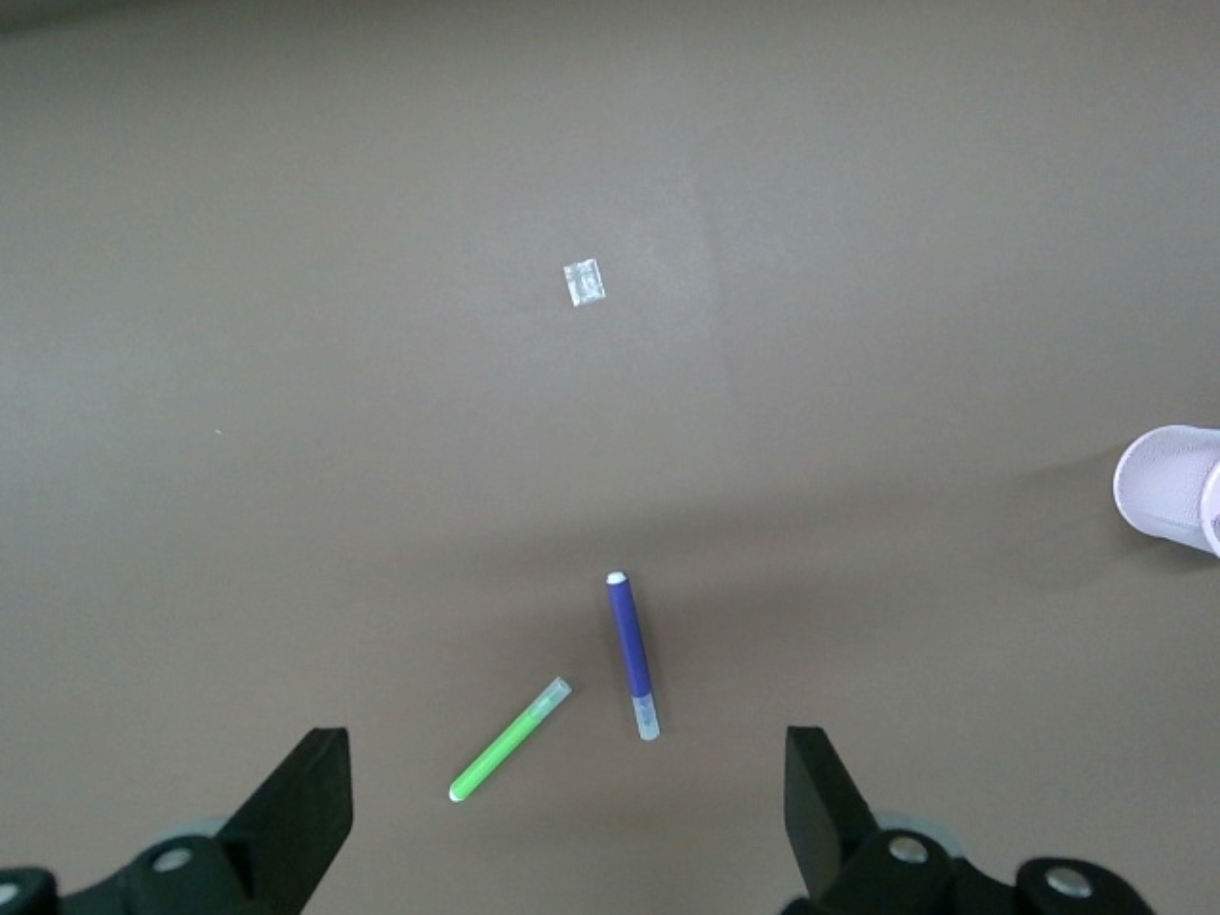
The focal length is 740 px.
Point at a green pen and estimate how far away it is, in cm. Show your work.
Pixel: (488, 761)
Edge pixels: (450, 799), (564, 684)
Size in pixels = √((564 - 450)² + (799 - 684)²) = 162 px
True size ≈ 13.3 cm
Depth = focal length · true size / size in pixels = 740 · 13.3 / 162 = 60.8 cm
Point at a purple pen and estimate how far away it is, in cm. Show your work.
Pixel: (616, 582)
Edge pixels: (615, 572), (652, 737)
Size in pixels = √((652 - 615)² + (737 - 572)²) = 169 px
True size ≈ 13.5 cm
Depth = focal length · true size / size in pixels = 740 · 13.5 / 169 = 59.1 cm
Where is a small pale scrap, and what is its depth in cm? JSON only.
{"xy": [582, 275], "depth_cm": 53.4}
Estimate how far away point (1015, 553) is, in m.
0.540
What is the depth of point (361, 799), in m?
0.599
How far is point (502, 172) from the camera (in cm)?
52.7
